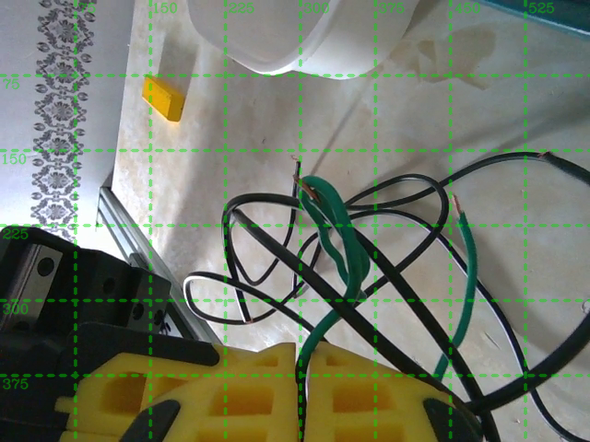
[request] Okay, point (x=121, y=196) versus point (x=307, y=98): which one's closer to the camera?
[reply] point (x=307, y=98)
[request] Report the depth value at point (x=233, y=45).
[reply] approximately 21.3 cm
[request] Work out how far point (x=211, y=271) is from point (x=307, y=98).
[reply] approximately 19.3 cm
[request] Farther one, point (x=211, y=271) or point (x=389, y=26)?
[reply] point (x=211, y=271)
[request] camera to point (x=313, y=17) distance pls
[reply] approximately 24.5 cm
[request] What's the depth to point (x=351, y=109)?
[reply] approximately 22.5 cm
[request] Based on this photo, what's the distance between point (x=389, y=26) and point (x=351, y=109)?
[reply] approximately 5.4 cm
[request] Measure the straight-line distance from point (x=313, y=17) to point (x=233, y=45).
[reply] approximately 6.8 cm
